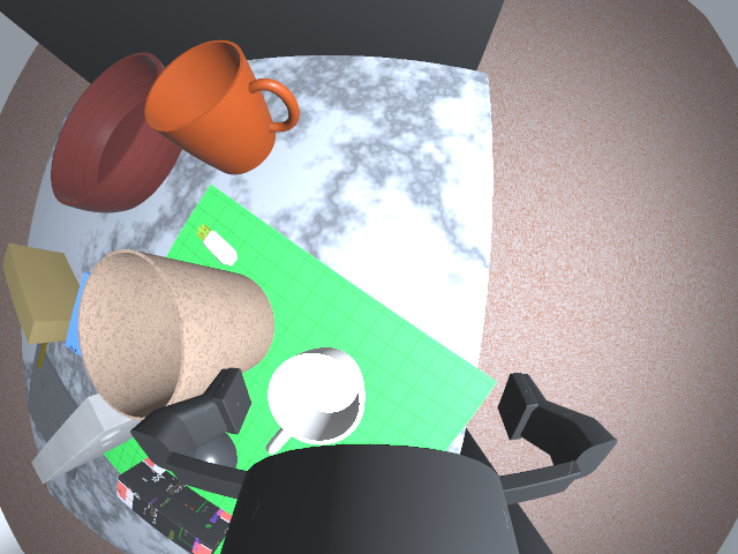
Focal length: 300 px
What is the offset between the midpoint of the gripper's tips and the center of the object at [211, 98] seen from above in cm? 24.5
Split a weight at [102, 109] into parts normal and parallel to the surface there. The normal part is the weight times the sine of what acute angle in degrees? 8
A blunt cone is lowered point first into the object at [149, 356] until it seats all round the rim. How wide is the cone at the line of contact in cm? 9.4
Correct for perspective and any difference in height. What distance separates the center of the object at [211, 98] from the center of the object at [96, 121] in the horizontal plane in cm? 16.8
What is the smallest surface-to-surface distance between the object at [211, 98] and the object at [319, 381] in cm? 17.4
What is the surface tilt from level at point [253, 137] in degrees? 85
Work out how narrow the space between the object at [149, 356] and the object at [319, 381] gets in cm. 2.5
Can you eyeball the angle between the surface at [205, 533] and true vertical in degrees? 0
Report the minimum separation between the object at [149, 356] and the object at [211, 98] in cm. 9.1
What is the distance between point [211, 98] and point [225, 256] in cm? 16.3
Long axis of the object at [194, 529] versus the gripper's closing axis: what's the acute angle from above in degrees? 25
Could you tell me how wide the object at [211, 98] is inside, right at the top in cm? 8.7
